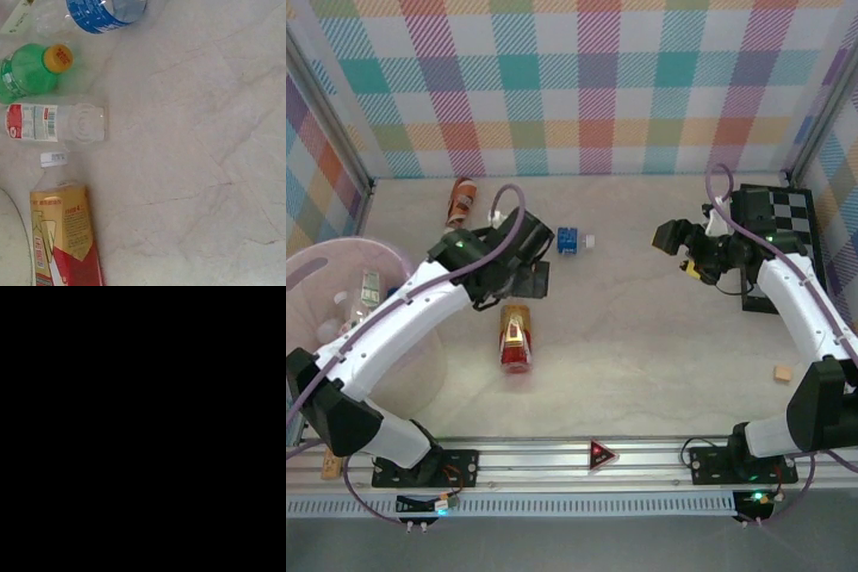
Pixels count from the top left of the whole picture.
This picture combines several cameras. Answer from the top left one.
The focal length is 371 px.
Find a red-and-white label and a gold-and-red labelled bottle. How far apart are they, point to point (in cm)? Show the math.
Red-and-white label: pixel (51, 120), depth ≈ 37.9 cm
Gold-and-red labelled bottle: pixel (64, 254), depth ≈ 39.7 cm
Offset across the image ≈ 14.3 cm
Depth offset = 39.7 − 37.9 = 1.8 cm
Total distance = √(offset across the image² + depth offset²) = √(14.3² + 1.8²) = 14.4 cm
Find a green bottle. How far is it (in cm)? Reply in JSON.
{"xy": [26, 71], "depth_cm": 42.8}
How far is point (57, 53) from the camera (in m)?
0.41
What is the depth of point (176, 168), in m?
0.34
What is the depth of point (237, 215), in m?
0.30
